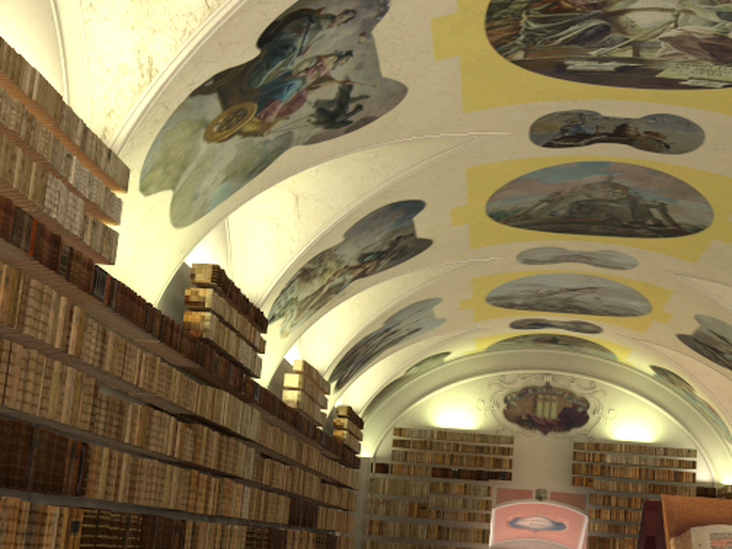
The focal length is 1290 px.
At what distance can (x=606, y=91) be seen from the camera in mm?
16362

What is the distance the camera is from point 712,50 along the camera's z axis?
48.1ft

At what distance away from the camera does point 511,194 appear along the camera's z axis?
828 inches

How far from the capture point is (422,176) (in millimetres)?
19083

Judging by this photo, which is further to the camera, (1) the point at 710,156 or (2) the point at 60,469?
(1) the point at 710,156

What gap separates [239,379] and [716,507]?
1222cm

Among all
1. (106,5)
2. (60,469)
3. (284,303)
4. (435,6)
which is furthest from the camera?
(284,303)

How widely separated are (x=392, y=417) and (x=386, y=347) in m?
6.78

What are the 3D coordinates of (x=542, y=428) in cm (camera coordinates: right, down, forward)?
(502, 439, 3655)

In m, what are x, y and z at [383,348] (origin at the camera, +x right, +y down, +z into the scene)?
(0.42, 1.76, 30.60)

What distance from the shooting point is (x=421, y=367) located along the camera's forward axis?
3634 cm

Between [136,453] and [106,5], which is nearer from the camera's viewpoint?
[106,5]

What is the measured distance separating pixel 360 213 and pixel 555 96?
4.15m

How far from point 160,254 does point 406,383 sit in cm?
2285

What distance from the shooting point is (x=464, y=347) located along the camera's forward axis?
1405 inches

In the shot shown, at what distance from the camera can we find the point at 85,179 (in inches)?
429

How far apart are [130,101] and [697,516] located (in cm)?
766

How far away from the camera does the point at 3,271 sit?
30.3 ft

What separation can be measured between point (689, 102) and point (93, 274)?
858 cm

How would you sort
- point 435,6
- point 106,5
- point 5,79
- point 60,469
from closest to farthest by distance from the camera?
point 5,79
point 60,469
point 106,5
point 435,6

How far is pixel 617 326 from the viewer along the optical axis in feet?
105

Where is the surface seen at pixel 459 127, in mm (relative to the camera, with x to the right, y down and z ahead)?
(1258, -1978, 17326)

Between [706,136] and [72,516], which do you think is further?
[706,136]
